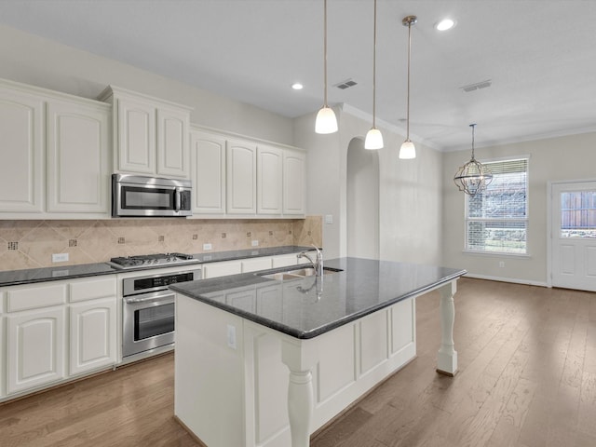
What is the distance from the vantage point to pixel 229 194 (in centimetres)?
385

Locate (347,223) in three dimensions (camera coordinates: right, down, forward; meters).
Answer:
(0.89, 0.01, 5.67)

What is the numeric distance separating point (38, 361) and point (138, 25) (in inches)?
107

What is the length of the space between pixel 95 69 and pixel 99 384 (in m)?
2.85

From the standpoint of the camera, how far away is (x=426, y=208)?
21.7 ft

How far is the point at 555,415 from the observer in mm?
2164

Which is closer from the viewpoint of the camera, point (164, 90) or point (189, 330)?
point (189, 330)

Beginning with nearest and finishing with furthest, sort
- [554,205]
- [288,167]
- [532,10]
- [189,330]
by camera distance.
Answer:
[189,330]
[532,10]
[288,167]
[554,205]

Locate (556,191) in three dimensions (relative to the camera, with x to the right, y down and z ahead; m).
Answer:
(4.81, -0.60, 5.91)

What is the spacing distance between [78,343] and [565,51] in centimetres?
500

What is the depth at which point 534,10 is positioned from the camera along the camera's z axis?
2.38m

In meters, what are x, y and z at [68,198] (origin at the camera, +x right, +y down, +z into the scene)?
(-1.92, -0.21, 2.66)

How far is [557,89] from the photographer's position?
3.91 m

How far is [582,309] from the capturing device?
461 cm

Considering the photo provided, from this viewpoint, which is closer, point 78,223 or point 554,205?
point 78,223

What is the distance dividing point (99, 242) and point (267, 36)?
97.5 inches

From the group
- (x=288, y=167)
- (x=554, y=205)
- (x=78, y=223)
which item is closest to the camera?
(x=78, y=223)

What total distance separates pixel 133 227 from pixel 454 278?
3067mm

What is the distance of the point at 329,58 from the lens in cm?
308

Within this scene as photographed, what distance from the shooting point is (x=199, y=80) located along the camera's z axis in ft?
11.9

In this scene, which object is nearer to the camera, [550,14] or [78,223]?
[550,14]

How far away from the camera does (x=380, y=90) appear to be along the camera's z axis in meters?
3.92

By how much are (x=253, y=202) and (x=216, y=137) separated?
36.2 inches
